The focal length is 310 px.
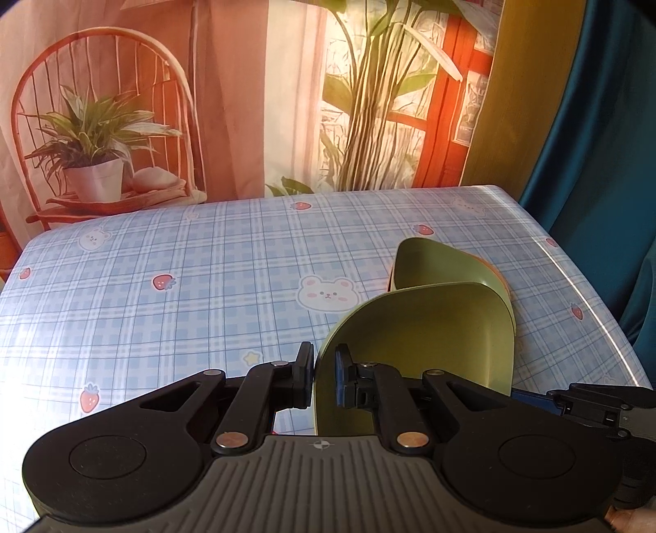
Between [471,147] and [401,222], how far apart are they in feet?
0.882

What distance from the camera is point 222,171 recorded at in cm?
51.1

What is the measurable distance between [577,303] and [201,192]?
0.674 m

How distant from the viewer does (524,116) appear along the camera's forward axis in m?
0.530

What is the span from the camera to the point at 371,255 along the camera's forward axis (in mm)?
380

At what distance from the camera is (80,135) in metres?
0.370

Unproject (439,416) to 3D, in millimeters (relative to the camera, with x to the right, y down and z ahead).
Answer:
(33, 40, 75)

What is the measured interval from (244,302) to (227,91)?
332mm

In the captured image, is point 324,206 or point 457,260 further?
point 324,206

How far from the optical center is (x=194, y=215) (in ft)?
1.362

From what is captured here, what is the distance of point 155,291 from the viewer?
31.1cm

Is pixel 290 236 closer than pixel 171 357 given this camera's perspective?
No

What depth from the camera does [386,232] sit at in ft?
1.362

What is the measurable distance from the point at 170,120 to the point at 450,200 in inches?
19.58

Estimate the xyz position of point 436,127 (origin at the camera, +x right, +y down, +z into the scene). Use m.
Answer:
(0.209, -0.268, 0.485)

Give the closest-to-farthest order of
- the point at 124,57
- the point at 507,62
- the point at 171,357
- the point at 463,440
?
the point at 463,440 → the point at 171,357 → the point at 124,57 → the point at 507,62

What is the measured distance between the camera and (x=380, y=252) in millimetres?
385

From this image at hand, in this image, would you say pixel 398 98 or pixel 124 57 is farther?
pixel 398 98

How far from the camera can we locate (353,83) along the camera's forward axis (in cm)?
42.2

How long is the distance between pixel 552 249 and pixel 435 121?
12.26 inches

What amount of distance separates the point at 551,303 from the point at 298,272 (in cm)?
35.4

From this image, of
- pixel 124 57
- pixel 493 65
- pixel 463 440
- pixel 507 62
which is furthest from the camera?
pixel 507 62

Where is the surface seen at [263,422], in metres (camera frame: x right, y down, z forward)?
(-0.014, 0.036, 0.067)
